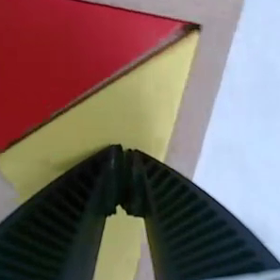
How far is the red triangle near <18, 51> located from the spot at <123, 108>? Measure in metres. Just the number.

0.031

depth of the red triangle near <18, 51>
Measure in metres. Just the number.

0.110

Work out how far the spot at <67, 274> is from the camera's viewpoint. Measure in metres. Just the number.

0.086

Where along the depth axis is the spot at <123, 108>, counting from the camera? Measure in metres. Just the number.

0.115

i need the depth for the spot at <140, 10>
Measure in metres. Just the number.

0.107

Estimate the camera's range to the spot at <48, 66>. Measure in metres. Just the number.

0.111

